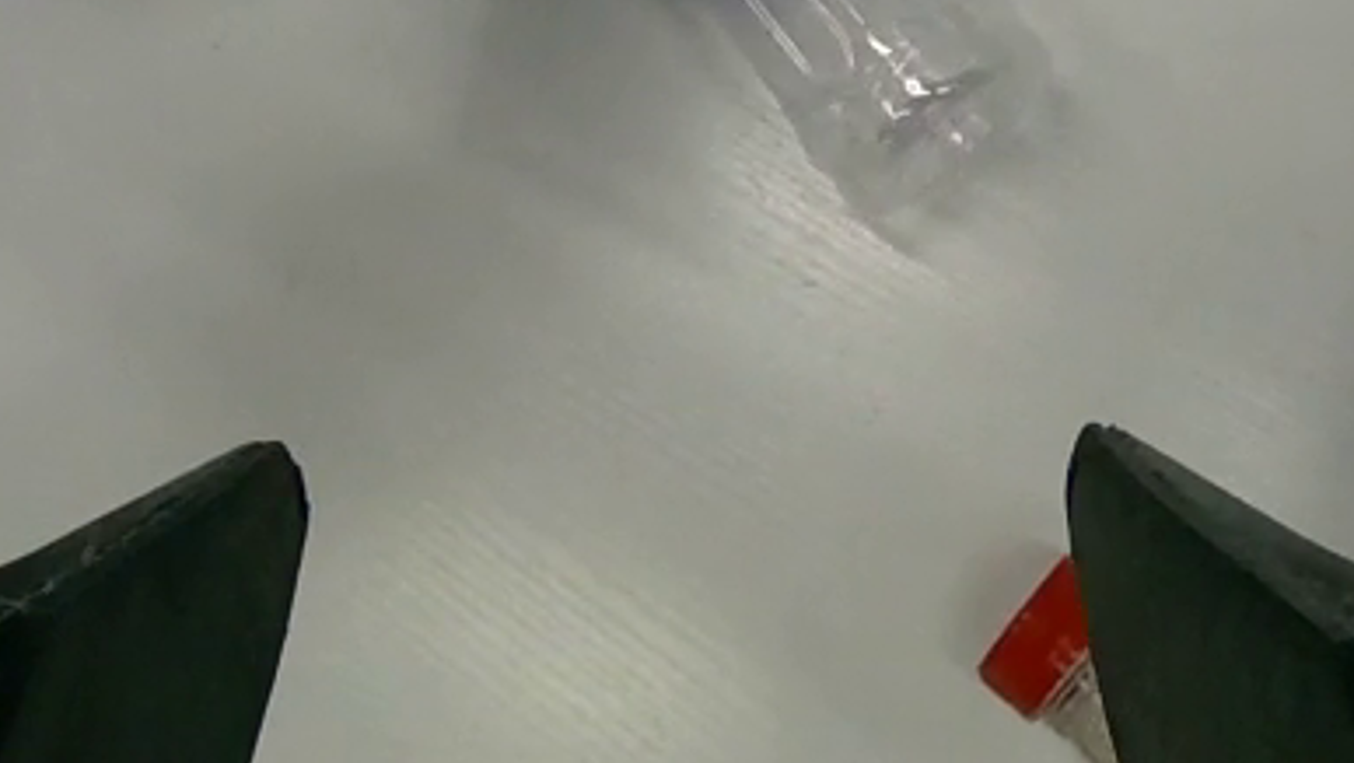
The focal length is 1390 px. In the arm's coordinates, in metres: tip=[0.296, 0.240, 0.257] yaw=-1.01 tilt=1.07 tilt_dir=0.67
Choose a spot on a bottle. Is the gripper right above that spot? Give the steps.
Bottle: pixel (900, 64)
Going straight down, the gripper lands at: (892, 511)
Gap right in the picture ≈ 0.007 m
Gap up in the picture ≈ 0.122 m
Picture right, in the arm's axes = (cos(yaw), sin(yaw)) = (cos(-1.01), sin(-1.01)) = (0.532, -0.847)
Picture up, in the arm's axes = (-sin(yaw), cos(yaw)) = (0.847, 0.532)
Move = gap right × picture right + gap up × picture up = 0.007 × (0.532, -0.847) + 0.122 × (0.847, 0.532) = (0.107, 0.059) m
Goal = tip + move = (0.296, 0.240) + (0.107, 0.059) = (0.403, 0.299) m
Distance to move = √(0.107² + 0.059²) = 0.122 m
Lined up (within 0.02 m)? 0.122 ≥ 0.02, so no
